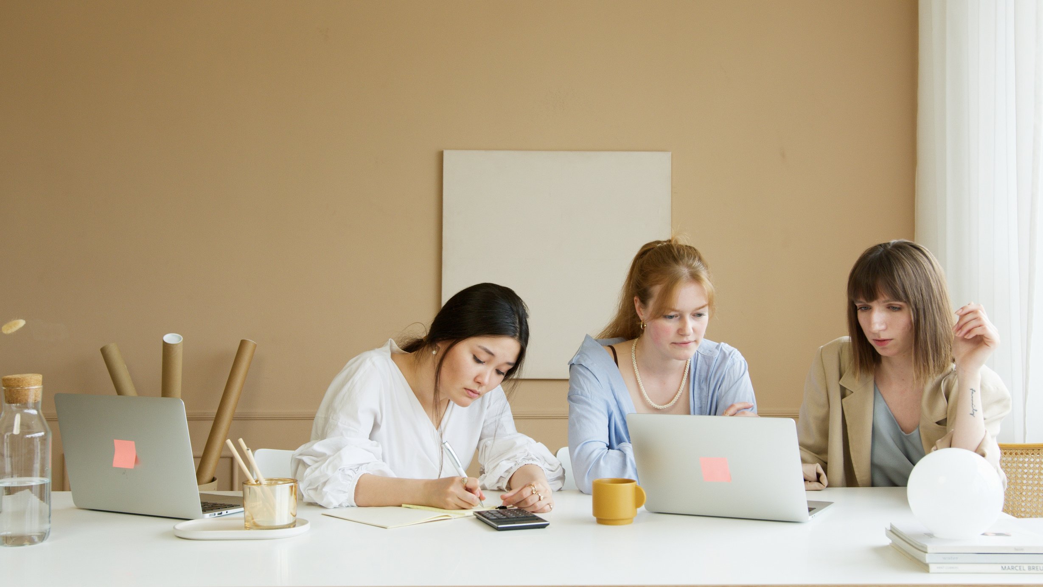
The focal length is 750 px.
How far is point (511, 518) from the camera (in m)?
1.352
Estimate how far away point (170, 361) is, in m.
2.951
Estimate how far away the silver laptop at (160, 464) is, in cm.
139.3
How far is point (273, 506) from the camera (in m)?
1.271
